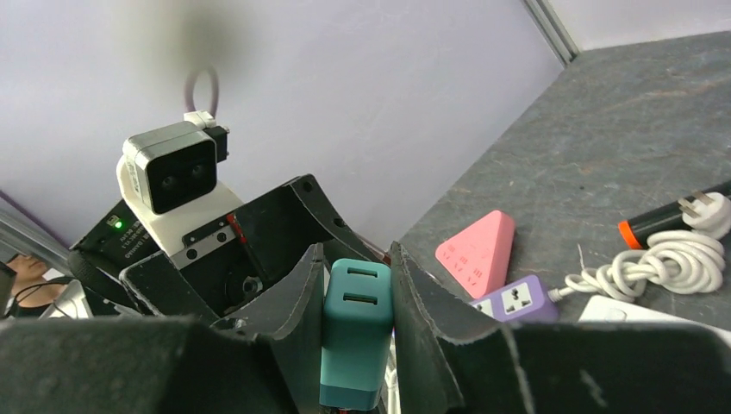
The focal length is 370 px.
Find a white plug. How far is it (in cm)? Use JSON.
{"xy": [707, 213], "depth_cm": 32.2}
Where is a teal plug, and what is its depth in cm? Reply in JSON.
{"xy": [359, 305], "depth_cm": 12.1}
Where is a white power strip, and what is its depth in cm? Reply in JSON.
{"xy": [605, 310], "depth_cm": 34.9}
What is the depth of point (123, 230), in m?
0.246
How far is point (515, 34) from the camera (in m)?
0.782
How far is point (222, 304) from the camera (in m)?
0.218
